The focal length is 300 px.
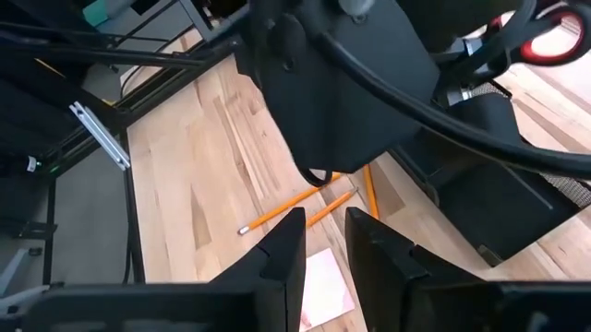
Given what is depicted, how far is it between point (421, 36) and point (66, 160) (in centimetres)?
80.4

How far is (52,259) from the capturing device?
1.899 meters

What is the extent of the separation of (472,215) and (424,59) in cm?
28.0

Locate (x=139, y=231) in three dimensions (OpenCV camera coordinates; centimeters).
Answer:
(-28.0, 11.5, 51.8)

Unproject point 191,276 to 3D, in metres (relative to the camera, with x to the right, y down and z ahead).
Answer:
(-0.163, 0.164, 0.444)

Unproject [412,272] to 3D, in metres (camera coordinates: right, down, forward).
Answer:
(0.023, 0.022, 0.061)

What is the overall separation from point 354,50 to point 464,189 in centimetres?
30.1

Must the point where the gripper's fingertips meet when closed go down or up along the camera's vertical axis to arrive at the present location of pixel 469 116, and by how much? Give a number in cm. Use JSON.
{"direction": "up", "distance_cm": 5.4}

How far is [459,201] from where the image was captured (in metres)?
0.343

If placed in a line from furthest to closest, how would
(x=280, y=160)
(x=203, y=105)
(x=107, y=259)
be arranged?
(x=107, y=259) > (x=203, y=105) > (x=280, y=160)

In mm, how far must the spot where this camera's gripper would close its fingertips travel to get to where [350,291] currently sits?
279

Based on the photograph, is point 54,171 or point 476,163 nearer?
point 476,163

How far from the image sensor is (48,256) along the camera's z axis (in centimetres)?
193.2

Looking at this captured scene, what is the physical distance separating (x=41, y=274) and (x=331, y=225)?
2.339 meters

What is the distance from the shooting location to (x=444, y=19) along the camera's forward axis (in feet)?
0.391

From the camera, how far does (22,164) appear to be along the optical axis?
67.8cm

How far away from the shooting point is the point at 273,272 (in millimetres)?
61

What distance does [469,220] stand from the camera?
1.088 feet

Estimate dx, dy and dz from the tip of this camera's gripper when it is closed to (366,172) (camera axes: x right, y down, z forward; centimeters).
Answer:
(7.6, -0.9, 29.0)

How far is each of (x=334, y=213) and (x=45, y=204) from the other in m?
2.628

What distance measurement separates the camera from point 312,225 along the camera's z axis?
1.325ft

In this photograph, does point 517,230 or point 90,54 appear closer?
point 517,230

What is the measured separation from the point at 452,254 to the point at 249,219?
0.886 ft

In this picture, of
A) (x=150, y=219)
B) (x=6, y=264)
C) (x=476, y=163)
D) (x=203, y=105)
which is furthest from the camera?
(x=6, y=264)

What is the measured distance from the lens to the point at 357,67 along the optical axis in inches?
3.92

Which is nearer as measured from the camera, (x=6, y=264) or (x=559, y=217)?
(x=559, y=217)

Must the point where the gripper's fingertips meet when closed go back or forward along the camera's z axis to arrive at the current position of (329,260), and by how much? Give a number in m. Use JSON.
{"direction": "forward", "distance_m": 0.265}
